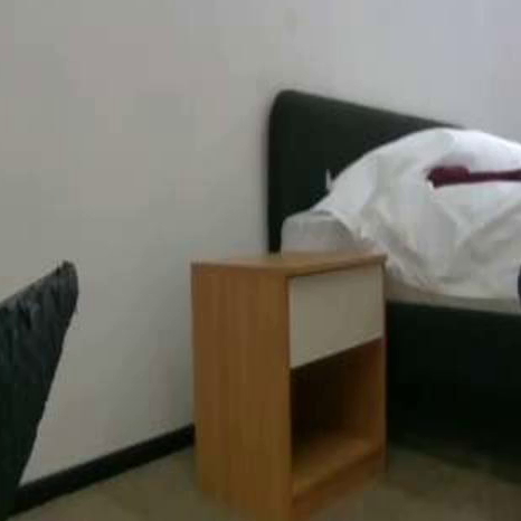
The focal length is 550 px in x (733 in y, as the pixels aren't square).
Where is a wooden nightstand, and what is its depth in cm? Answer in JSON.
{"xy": [287, 325], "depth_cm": 110.8}
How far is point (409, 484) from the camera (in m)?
1.358
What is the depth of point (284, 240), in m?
1.742
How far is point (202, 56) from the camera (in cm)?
157.6
